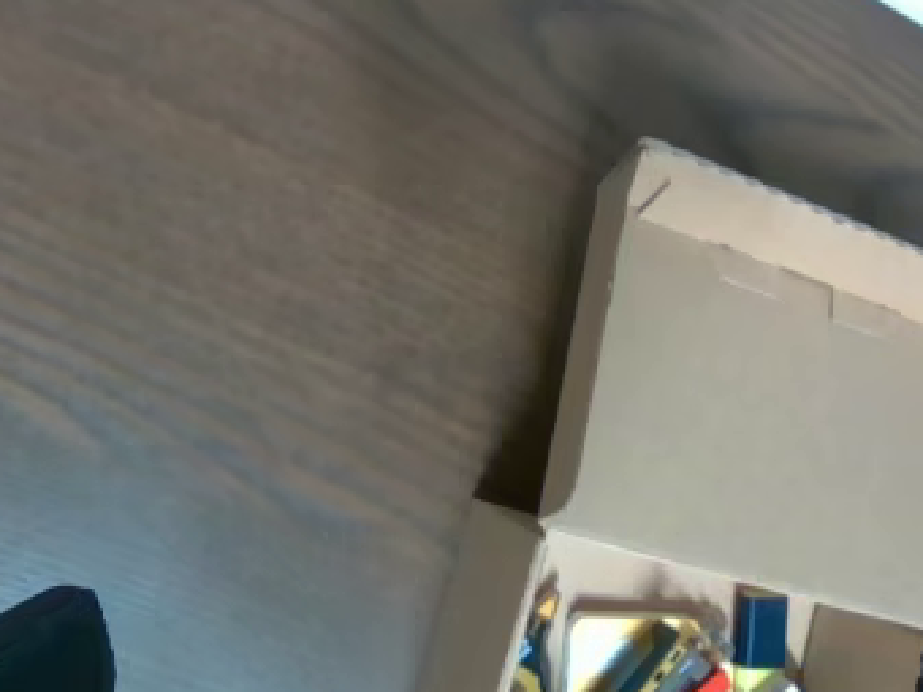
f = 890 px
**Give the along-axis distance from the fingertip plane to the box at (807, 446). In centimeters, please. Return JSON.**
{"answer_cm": 21.9}

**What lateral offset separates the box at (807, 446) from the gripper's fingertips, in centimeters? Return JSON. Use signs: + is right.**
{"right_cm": 11.7}

